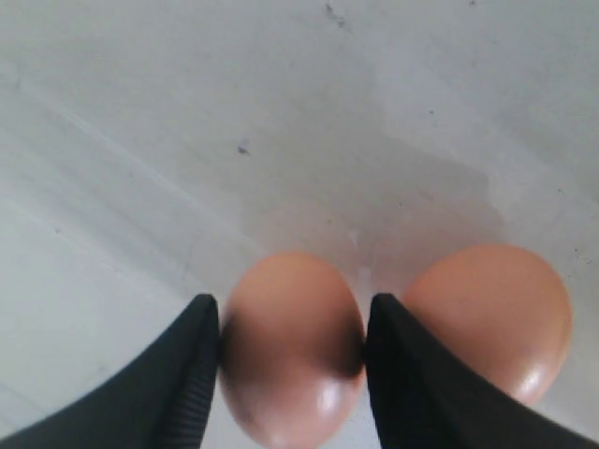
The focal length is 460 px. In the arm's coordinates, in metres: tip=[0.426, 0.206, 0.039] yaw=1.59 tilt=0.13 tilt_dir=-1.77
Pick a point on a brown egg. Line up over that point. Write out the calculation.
Brown egg: at (493, 301)
Going straight down, the gripper lands at: (296, 327)
Error right in the image: about 0.045 m
Error up in the image: about 0.015 m
Image right, in the arm's axes = (cos(yaw), sin(yaw)) = (cos(1.59), sin(1.59)) = (-0.019, 1.000)
Image up, in the arm's axes = (-sin(yaw), cos(yaw)) = (-1.000, -0.019)
Move = error right * image right + error up * image up = 0.045 * (-0.019, 1.000) + 0.015 * (-1.000, -0.019) = (-0.016, 0.045) m
Target = tip + move = (0.426, 0.206) + (-0.016, 0.045) = (0.410, 0.251) m
Length of the move = sqrt((-0.016)^2 + 0.045^2) = 0.048 m
Already lined up (within 0.02 m)? 0.048 >= 0.02, so no
